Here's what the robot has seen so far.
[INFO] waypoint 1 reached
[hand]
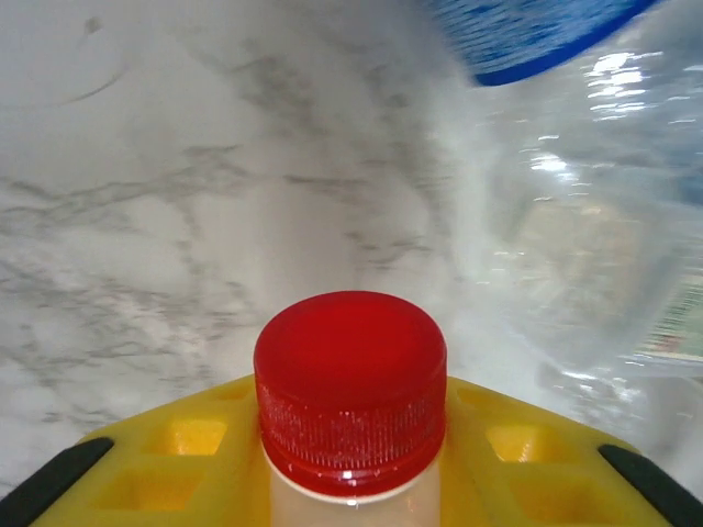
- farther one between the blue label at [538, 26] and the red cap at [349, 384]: The blue label
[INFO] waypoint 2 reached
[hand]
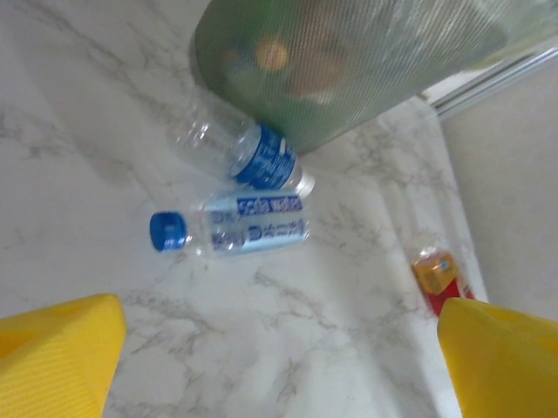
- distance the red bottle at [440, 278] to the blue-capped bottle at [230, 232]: 35.7 centimetres
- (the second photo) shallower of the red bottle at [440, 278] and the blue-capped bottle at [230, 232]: The blue-capped bottle
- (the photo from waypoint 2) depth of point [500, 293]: 71.7 centimetres
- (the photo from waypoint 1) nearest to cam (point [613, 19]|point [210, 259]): Point [613, 19]
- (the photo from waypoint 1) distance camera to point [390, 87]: 12.6 centimetres
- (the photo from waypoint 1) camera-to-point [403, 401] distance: 6.2 centimetres
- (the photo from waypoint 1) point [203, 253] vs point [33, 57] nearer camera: Point [33, 57]
